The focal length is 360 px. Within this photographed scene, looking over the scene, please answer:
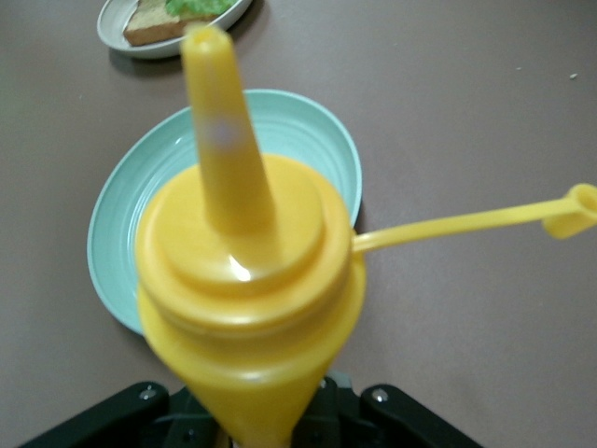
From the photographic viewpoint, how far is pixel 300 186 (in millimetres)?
79

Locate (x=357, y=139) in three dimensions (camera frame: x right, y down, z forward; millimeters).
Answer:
(43, -66, 275)

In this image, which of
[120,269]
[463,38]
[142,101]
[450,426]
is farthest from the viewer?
[142,101]

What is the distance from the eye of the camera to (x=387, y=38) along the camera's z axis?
0.322 meters

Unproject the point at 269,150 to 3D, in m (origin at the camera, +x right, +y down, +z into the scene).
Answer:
(-0.025, -0.059, 0.283)

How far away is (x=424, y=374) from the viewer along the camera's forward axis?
7.43 inches

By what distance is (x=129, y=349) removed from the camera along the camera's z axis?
237 mm

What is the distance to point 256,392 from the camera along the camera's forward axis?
7.5 cm

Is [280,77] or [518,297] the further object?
[280,77]

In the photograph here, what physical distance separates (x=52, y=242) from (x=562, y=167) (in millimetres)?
385

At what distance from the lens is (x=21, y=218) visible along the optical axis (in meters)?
0.325

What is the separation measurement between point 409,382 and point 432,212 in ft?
0.342

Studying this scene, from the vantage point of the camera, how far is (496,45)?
11.32 inches

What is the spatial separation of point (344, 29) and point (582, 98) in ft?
0.676

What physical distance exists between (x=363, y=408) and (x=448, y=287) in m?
0.120

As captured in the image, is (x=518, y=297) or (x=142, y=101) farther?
(x=142, y=101)

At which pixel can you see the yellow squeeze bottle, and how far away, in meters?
(245, 309), 0.068 meters

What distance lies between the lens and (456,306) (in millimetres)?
201
